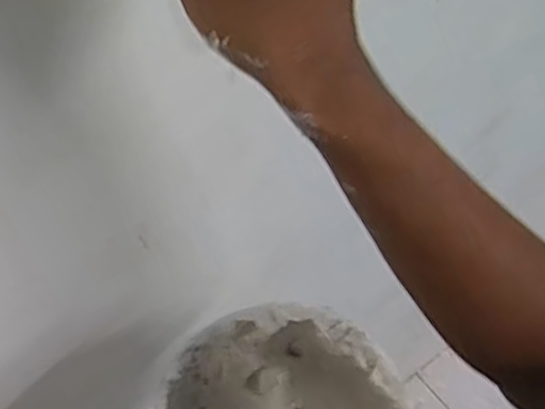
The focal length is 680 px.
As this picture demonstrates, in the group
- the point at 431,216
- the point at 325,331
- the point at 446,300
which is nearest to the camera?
the point at 431,216

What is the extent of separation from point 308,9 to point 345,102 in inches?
1.59

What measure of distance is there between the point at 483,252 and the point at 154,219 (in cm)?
27.5

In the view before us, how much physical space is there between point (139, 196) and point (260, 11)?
0.27 m

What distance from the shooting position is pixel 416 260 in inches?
13.12

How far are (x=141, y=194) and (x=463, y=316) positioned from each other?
9.72 inches

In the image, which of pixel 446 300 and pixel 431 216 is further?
pixel 446 300

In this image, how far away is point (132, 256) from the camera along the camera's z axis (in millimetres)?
540

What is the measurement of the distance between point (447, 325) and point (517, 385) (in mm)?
56

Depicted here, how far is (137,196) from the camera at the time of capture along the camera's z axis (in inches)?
19.34

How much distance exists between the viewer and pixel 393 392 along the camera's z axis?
502 millimetres

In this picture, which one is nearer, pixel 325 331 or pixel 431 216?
pixel 431 216

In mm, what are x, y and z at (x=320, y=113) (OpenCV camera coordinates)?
(19, -35, 268)

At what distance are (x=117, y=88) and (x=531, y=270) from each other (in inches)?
9.97

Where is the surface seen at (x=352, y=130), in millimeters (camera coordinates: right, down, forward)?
(32, -29, 273)

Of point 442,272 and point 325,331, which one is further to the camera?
point 325,331

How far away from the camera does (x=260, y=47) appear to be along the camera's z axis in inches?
9.87

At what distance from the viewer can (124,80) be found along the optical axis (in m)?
0.41

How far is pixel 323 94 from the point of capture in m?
0.26

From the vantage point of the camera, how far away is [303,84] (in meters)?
0.26

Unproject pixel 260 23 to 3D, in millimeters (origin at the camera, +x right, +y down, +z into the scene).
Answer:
(-3, -62, 245)

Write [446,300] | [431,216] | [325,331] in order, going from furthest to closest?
[325,331] > [446,300] > [431,216]

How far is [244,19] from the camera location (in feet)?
0.80
